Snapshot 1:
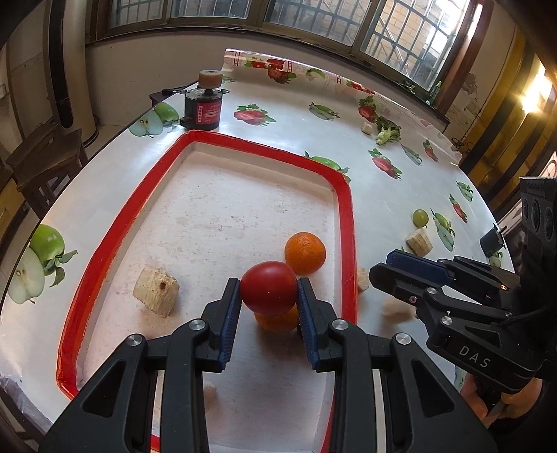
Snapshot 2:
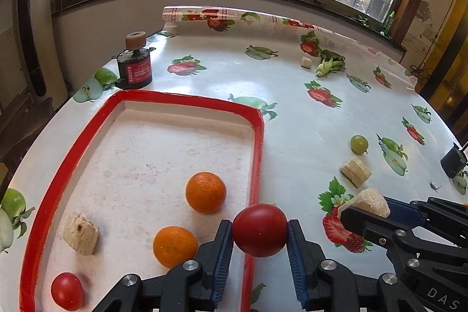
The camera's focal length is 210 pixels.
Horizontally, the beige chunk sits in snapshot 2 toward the right.
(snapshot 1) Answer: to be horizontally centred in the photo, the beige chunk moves right.
